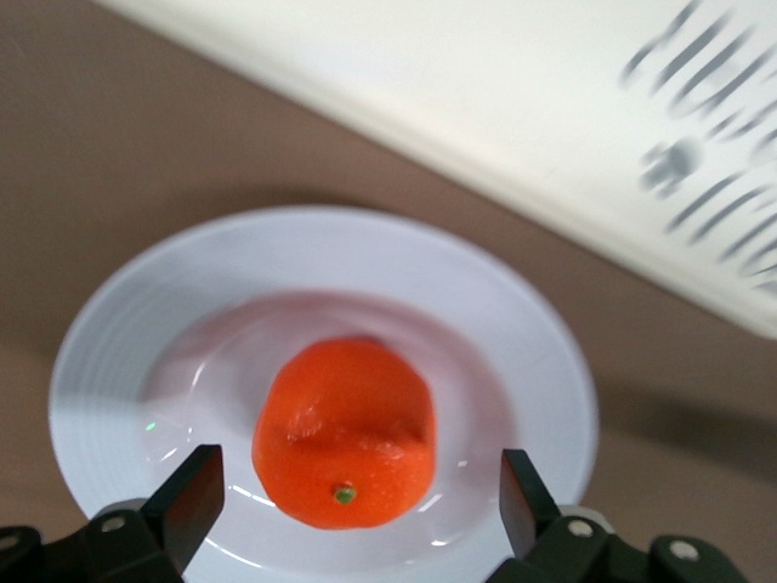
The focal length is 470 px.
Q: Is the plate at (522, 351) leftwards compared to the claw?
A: no
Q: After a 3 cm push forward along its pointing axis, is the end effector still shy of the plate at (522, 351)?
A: no
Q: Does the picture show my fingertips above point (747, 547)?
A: yes
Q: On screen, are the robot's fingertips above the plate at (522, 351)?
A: no
